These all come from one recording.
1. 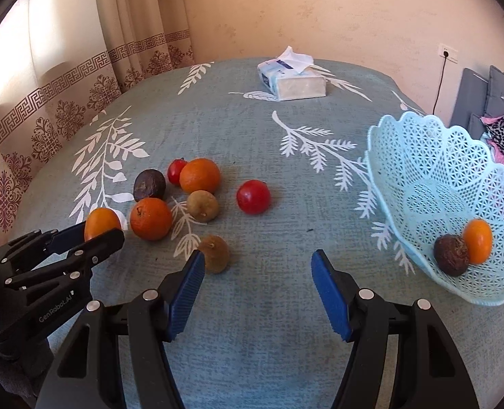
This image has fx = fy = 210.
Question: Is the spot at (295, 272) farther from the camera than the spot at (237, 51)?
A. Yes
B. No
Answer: B

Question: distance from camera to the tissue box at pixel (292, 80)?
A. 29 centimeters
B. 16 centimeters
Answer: A

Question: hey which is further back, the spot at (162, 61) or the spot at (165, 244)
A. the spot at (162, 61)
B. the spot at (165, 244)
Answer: A

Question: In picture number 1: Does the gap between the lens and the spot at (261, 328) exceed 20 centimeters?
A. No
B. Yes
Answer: A

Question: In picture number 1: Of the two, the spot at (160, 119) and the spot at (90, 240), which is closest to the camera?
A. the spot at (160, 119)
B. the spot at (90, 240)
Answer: B

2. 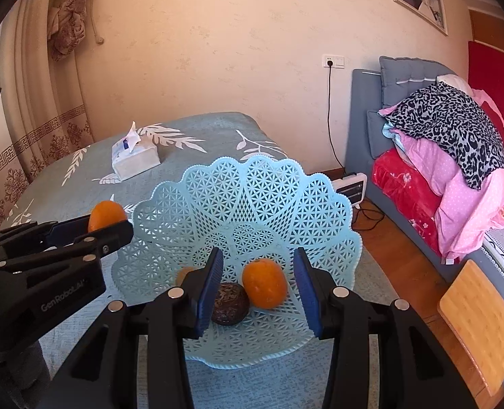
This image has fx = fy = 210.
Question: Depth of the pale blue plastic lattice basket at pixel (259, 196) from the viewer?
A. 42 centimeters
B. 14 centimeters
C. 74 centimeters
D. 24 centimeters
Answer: D

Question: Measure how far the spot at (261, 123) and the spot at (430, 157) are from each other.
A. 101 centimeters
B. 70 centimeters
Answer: A

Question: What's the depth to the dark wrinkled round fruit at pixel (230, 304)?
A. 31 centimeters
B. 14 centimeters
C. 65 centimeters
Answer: B

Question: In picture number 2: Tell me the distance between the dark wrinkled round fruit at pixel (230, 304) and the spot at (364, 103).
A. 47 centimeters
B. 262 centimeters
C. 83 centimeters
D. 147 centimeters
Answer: D

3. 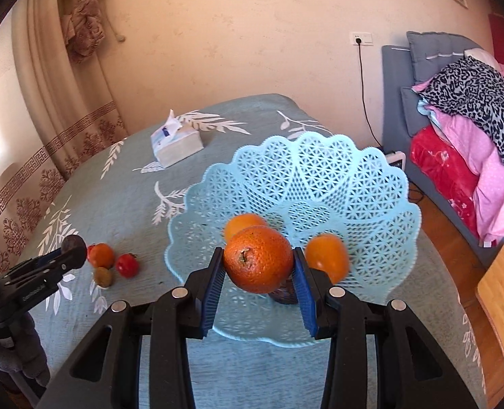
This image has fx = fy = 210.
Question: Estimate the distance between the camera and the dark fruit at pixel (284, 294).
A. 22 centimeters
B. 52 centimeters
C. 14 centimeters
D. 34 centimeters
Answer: C

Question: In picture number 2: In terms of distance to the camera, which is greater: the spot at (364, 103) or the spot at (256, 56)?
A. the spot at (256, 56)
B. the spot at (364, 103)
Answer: B

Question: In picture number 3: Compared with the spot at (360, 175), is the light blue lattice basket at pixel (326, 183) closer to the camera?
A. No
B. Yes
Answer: A

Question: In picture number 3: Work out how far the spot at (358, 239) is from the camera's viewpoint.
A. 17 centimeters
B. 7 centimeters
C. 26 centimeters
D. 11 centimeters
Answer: A

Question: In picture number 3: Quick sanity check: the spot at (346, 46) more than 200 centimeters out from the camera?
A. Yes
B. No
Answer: B

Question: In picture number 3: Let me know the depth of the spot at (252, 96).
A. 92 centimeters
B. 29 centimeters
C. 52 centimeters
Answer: C

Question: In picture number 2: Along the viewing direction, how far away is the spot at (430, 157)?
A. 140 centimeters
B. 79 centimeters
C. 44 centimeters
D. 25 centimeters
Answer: B

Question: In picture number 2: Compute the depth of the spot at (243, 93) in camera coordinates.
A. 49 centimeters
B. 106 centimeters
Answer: B

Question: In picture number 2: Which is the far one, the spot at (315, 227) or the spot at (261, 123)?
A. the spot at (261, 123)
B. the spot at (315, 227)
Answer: A

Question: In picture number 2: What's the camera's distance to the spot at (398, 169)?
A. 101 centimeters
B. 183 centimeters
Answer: A

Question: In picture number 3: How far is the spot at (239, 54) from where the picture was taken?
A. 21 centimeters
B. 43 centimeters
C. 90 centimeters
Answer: C

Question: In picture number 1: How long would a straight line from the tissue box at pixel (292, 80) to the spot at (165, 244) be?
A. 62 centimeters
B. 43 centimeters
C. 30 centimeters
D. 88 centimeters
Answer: C

